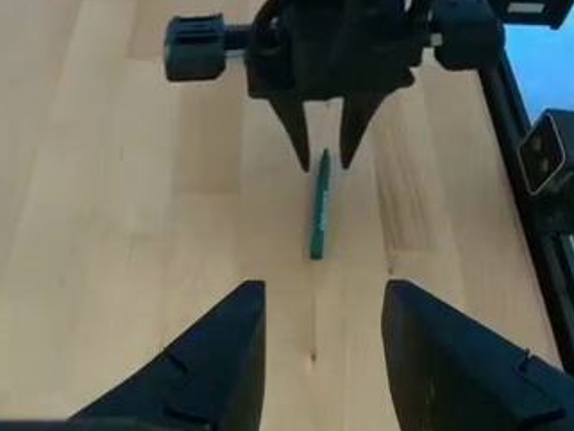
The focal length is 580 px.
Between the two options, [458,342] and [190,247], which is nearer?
[458,342]

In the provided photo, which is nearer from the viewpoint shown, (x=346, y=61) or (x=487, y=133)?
(x=346, y=61)

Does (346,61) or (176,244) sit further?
(176,244)

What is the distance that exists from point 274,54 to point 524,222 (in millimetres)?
210

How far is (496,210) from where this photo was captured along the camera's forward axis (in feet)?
1.317

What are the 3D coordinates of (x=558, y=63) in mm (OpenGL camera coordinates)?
(765, 428, -1644)

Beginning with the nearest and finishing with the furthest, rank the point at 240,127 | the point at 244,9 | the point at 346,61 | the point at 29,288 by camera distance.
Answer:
the point at 346,61, the point at 29,288, the point at 240,127, the point at 244,9

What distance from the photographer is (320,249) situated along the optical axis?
368mm

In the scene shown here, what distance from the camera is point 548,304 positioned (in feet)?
1.201

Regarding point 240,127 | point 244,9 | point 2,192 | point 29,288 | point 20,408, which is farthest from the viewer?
point 244,9

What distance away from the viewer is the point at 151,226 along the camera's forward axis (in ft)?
1.229

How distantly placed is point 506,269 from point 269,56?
0.203 meters

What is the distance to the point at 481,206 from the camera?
40.2cm

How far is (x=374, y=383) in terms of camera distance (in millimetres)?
326

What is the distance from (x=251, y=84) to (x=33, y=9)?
10.89 inches

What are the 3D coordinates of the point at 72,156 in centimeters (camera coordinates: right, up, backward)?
(-15.1, 4.1, -40.2)

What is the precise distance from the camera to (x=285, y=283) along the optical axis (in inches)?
14.07

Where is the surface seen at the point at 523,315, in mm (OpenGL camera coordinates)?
(144, -61, -357)

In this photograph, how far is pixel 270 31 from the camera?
31.6cm

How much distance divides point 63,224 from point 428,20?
0.833ft

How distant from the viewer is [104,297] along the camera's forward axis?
1.127ft

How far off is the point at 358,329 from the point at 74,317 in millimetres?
167
